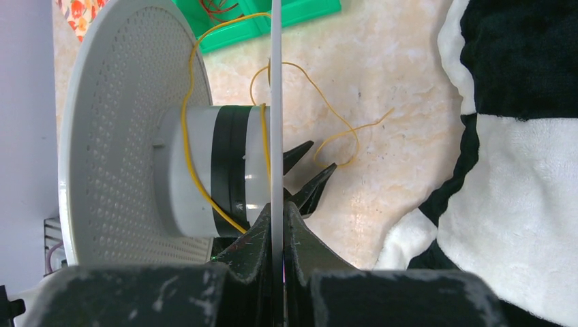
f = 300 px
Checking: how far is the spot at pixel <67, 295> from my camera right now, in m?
0.03
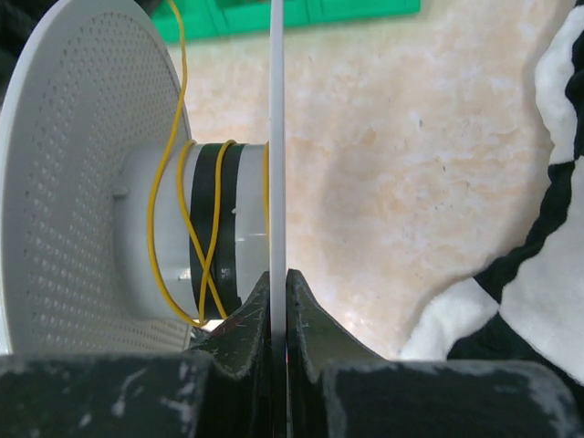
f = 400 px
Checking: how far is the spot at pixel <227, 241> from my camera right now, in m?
0.16
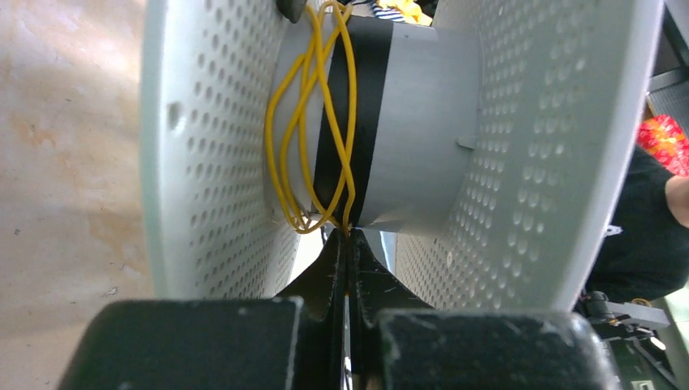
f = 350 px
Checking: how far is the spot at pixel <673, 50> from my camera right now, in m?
3.39
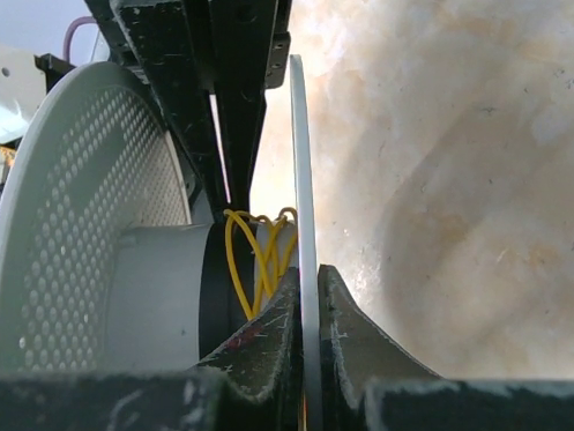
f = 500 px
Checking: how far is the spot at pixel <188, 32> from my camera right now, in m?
0.17
